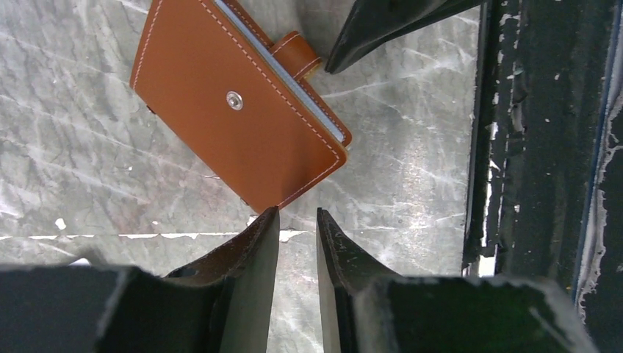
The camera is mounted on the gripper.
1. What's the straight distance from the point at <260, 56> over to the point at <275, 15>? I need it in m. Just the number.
0.063
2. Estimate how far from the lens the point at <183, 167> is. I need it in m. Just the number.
0.191
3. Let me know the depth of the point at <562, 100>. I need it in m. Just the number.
0.180
